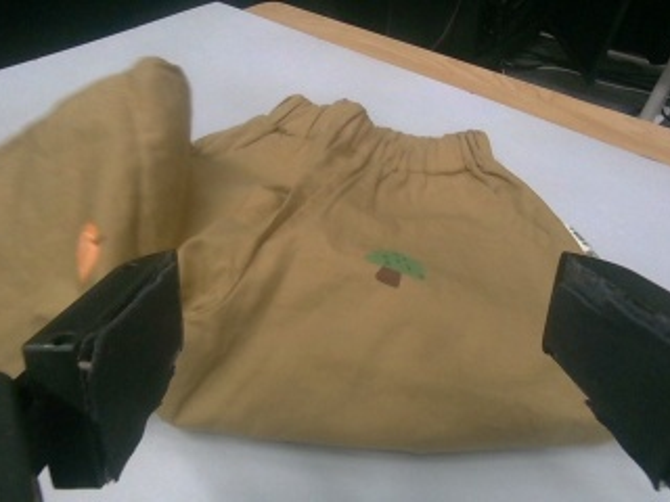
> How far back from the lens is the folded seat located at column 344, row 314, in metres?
0.221 metres
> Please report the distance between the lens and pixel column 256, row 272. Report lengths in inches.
8.6 inches
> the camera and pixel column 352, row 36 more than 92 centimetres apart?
No
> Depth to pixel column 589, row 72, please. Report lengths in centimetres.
157.1 centimetres
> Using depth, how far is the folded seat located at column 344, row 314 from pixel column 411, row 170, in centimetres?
14.1 centimetres
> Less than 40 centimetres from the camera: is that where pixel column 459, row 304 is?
Yes
